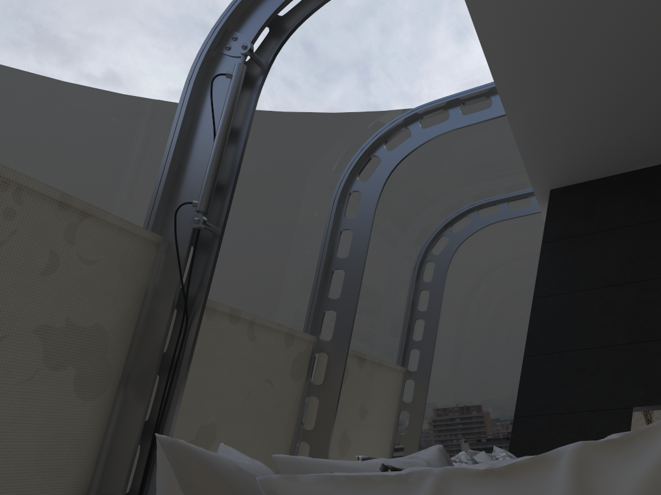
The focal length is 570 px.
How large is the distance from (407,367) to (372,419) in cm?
83

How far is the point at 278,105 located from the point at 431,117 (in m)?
1.34

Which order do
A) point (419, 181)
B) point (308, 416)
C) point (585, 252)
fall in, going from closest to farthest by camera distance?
1. point (308, 416)
2. point (585, 252)
3. point (419, 181)

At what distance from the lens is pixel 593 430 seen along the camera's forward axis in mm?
4021

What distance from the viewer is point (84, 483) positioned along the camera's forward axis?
7.64 feet

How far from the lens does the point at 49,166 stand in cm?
216

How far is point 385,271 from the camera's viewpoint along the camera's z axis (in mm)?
5093

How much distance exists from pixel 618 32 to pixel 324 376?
2646 mm

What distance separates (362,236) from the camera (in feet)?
13.2

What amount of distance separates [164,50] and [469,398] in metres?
4.03

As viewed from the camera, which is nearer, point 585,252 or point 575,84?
point 575,84

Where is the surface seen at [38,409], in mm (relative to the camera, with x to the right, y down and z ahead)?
(-1082, 601, 2120)

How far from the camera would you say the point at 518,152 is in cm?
476

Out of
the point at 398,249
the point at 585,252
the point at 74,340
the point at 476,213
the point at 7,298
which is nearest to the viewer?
the point at 7,298

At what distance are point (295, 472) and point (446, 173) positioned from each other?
3.91 metres

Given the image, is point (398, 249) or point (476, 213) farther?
point (476, 213)

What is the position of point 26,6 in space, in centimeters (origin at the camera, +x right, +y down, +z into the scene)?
(-108, -86, 204)

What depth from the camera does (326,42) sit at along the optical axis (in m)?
3.29

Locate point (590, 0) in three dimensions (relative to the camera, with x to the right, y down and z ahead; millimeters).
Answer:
(1232, -1174, 2716)

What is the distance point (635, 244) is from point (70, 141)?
3876 mm

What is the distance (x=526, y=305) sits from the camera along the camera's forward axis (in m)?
5.26

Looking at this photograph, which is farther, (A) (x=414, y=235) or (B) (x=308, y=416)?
(A) (x=414, y=235)

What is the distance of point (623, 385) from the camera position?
4022 mm
